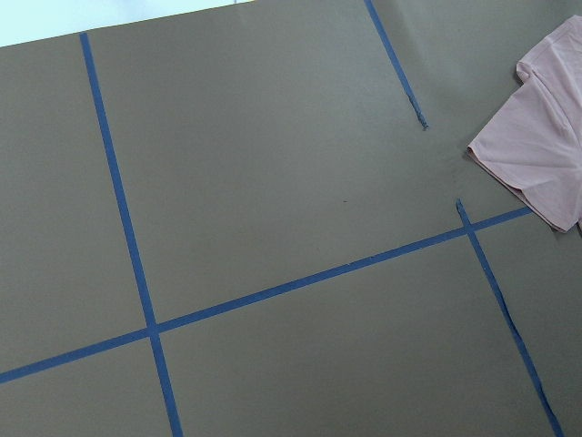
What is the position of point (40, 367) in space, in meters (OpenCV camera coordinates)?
(-0.262, 0.153, 0.440)

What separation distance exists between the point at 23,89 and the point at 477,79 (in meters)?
0.610

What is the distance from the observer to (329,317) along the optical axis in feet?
1.603

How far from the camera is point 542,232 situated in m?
0.550

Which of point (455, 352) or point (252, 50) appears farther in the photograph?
point (252, 50)

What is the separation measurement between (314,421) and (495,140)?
43.3cm

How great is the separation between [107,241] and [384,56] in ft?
1.454

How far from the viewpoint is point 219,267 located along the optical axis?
19.32 inches

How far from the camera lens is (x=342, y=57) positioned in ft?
1.944

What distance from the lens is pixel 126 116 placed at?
1.742 ft

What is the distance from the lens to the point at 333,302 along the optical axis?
49.4 centimetres

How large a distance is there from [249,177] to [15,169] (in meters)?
0.274

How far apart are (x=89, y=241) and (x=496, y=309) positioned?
0.487m

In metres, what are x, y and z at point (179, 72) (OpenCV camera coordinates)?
(-0.147, -0.195, 0.557)

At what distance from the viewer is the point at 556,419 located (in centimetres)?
48.5

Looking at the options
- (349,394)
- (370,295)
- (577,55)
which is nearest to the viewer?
(349,394)

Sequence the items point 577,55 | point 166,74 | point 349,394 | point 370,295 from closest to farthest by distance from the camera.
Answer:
point 349,394
point 370,295
point 166,74
point 577,55

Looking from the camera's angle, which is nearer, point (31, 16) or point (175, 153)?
point (175, 153)

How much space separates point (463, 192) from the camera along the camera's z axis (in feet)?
1.818

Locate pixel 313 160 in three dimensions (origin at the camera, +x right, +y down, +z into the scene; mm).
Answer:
(28, -77, 543)

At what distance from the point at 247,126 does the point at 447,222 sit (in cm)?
28.4

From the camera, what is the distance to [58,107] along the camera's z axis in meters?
0.524
